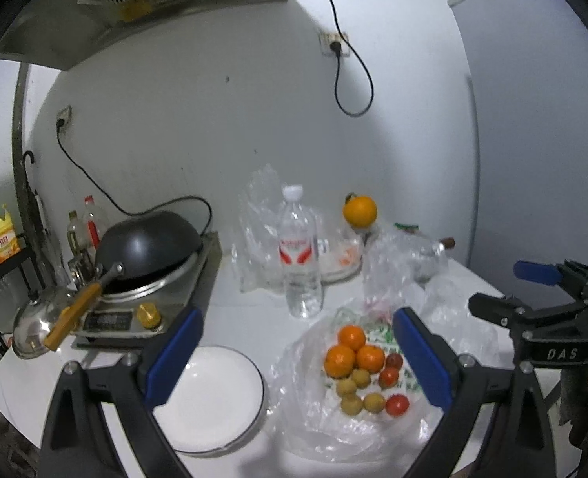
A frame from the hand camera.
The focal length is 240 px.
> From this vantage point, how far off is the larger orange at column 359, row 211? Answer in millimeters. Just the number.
627
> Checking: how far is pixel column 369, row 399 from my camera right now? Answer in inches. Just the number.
8.7
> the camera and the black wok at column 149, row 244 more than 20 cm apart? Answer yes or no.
yes
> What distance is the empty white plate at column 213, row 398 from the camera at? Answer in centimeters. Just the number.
25.4
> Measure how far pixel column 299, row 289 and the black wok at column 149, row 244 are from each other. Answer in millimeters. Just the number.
327
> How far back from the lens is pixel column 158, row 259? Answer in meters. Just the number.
0.444
